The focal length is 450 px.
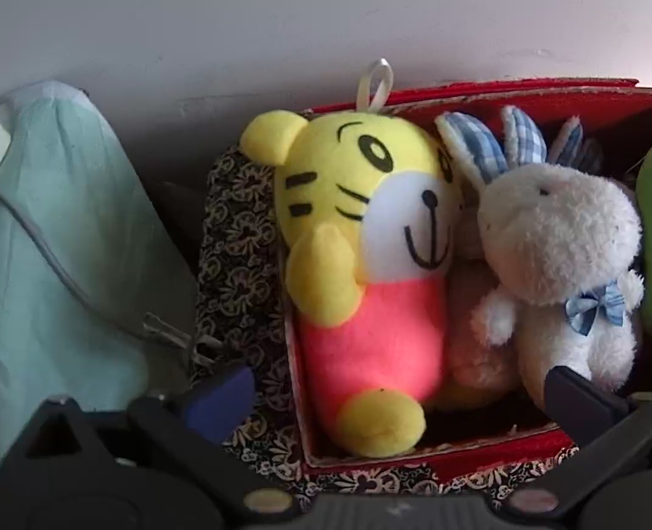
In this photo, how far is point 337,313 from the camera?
0.664 ft

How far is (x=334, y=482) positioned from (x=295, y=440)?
0.04 m

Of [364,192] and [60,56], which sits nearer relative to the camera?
[364,192]

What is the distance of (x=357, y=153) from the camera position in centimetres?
20.6

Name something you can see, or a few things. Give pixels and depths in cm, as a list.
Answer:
- yellow tiger plush (365, 243): 20.5 cm
- pale green cloth (24, 249): 27.7 cm
- blue bow (583, 311): 18.8 cm

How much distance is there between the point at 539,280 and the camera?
0.589 ft

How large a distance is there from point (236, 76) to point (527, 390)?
0.33m

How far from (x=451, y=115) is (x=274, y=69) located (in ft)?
0.62

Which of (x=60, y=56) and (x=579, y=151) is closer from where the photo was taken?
(x=579, y=151)

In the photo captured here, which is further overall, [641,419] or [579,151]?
[579,151]

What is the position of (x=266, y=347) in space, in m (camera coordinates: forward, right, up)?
(0.348, -0.047, -0.063)

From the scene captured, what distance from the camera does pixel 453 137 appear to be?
0.741ft

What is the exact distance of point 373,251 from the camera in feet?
0.68

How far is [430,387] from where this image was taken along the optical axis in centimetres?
22.0

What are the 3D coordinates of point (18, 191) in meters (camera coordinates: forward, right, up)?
(0.283, -0.237, 0.053)

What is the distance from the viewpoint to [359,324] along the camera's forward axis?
20.8 centimetres

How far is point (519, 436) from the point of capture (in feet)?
0.58

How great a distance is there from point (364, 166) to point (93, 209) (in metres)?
0.25
